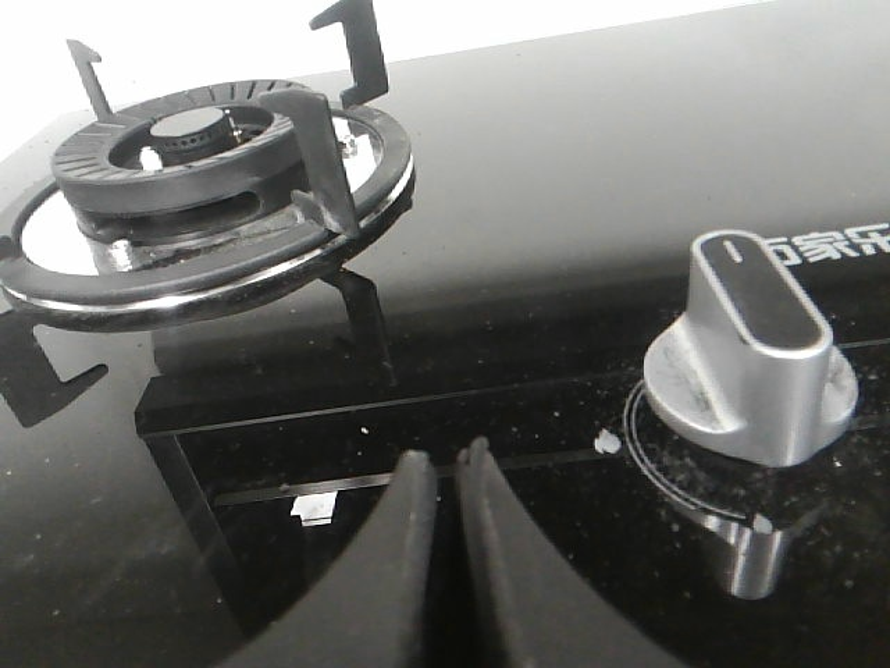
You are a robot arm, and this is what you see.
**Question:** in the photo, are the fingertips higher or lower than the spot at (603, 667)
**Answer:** higher

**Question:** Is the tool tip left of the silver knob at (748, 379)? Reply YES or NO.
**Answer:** YES

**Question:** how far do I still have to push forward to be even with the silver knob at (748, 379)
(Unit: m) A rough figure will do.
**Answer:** 0.02 m

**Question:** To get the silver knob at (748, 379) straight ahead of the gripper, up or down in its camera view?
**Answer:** up

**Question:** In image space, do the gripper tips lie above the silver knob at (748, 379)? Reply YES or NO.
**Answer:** NO

